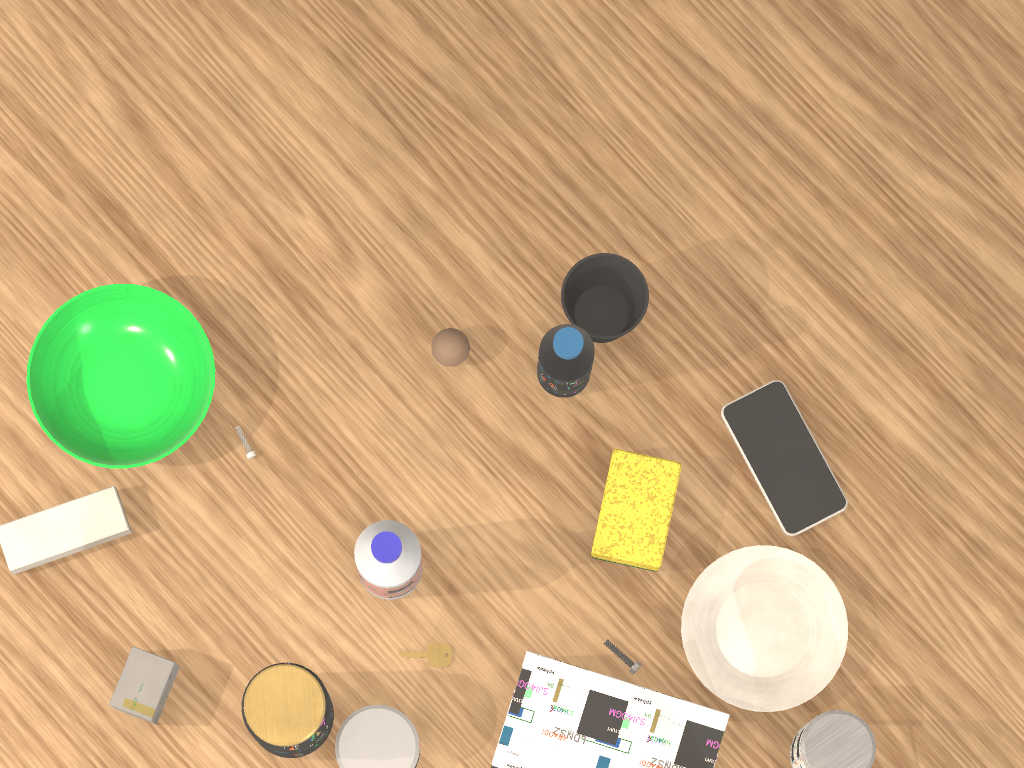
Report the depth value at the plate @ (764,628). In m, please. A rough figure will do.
About 3.2 m from the camera.
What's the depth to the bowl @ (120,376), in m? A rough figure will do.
The bowl @ (120,376) sits about 3.2 m away.
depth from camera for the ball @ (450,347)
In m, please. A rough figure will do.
Maybe 3.2 m.
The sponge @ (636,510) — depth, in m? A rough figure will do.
About 3.1 m from the camera.
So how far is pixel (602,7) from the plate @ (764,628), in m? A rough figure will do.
Approximately 0.7 m.
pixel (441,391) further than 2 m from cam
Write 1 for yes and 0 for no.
1
